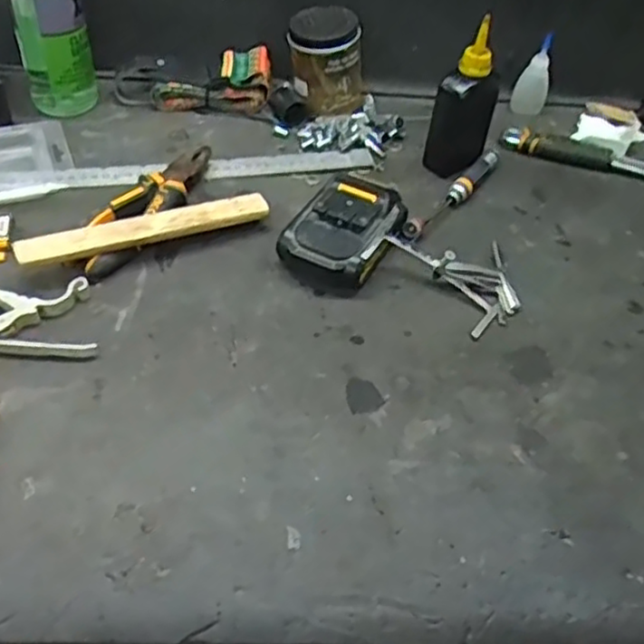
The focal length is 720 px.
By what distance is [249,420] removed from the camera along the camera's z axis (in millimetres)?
484

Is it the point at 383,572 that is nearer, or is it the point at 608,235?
the point at 383,572

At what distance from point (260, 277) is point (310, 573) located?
0.25 metres

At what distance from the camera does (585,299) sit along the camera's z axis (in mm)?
596

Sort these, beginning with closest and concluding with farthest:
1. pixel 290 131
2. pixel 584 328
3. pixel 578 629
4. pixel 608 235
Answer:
pixel 578 629 < pixel 584 328 < pixel 608 235 < pixel 290 131

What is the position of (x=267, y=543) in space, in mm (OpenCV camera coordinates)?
(-32, 132, 426)

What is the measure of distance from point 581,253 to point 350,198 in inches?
8.55

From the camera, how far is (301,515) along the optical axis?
43.8 cm

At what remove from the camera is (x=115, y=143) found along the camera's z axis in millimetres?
699

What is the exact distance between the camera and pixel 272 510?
44.0cm

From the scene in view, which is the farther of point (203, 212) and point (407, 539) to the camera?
point (203, 212)

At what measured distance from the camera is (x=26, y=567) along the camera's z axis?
0.40 metres

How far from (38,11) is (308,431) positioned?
46.3 centimetres

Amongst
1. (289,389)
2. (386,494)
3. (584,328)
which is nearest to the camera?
(386,494)

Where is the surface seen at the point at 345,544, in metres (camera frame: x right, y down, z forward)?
(0.014, 0.133, 0.427)

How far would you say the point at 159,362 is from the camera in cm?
50.8

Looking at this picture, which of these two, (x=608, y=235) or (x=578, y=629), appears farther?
(x=608, y=235)

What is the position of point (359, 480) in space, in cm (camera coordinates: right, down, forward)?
(2.4, 10.1, 45.6)

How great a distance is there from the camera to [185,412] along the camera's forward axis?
0.48 metres

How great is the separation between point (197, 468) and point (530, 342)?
26.5 centimetres

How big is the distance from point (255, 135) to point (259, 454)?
1.242 feet

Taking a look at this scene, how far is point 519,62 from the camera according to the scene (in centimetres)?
78.1

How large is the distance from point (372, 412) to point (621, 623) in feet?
0.63
